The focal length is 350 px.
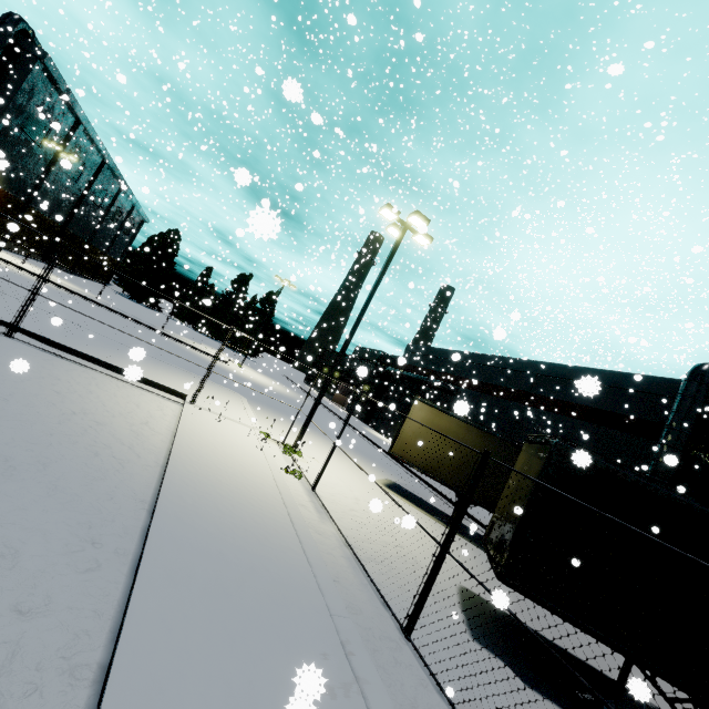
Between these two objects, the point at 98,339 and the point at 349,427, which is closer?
the point at 98,339

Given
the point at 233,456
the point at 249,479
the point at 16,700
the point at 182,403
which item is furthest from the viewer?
the point at 182,403

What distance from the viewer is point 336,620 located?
4695mm

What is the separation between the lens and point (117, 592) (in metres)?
3.72

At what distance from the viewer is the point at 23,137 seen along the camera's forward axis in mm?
31344

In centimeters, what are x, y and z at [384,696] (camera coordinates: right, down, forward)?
(33, 372, 386)

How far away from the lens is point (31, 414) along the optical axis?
645cm

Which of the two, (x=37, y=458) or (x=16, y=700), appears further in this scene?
(x=37, y=458)

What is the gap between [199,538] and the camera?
5.02 m

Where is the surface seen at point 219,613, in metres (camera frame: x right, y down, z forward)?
(-1.48, 2.85, 3.91)

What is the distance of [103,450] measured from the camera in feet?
21.2

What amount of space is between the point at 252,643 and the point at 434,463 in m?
11.7

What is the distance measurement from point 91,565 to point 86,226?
209 feet

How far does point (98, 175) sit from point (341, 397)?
4429 cm

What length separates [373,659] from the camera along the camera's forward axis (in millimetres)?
4598

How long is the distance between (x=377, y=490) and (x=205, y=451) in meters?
7.90

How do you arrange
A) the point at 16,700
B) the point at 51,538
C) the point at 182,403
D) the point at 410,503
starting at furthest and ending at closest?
the point at 410,503 → the point at 182,403 → the point at 51,538 → the point at 16,700

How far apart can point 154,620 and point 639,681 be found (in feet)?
13.4

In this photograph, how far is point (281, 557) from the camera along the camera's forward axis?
558 cm

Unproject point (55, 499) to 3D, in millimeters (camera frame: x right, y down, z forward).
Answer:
(-3912, 1894, 4645)

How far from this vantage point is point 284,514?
714 cm

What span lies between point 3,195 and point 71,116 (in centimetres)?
1060

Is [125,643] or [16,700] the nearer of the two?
[16,700]
